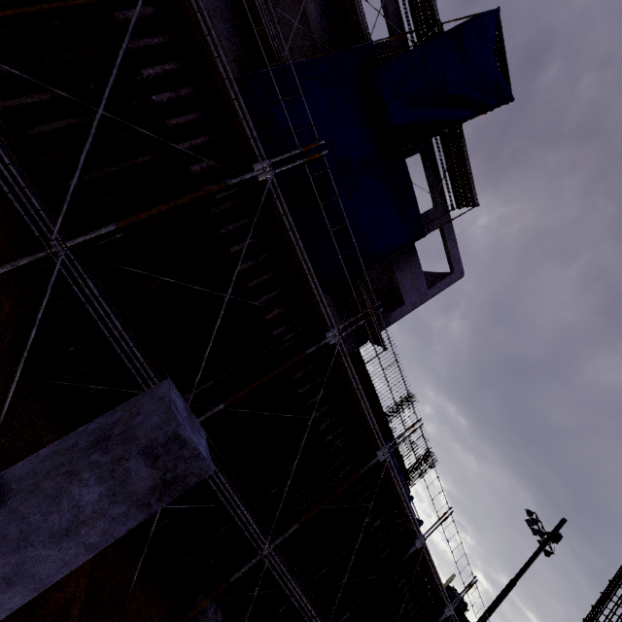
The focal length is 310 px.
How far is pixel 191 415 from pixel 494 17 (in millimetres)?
20849

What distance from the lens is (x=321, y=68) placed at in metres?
11.4

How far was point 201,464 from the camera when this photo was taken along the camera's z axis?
7.32ft

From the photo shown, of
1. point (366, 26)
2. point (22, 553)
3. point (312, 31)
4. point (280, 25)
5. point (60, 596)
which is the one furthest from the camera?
point (280, 25)

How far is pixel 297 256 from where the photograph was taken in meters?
7.47

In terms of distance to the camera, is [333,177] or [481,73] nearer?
[333,177]

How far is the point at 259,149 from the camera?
6227mm

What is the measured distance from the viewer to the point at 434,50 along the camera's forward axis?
42.8ft

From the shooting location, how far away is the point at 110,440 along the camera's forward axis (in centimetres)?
200

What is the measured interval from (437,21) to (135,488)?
62.0 ft

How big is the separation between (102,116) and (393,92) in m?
10.7

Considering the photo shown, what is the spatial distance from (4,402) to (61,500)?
507cm

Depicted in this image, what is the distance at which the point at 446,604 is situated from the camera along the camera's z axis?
1130 centimetres

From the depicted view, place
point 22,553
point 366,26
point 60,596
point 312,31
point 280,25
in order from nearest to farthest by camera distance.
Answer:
1. point 22,553
2. point 60,596
3. point 366,26
4. point 312,31
5. point 280,25

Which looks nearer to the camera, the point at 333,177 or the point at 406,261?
the point at 333,177

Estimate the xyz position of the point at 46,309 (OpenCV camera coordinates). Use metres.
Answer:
(-5.45, -0.03, 6.40)

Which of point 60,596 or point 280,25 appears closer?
point 60,596

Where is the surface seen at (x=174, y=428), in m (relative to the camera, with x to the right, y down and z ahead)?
(-0.93, 0.80, 2.11)

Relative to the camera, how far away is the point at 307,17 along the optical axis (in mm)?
13570

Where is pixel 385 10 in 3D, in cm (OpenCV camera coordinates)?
(339, -1372, 1419)

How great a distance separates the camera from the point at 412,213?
555 inches

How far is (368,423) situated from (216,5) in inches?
604

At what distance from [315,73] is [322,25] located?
11.8ft
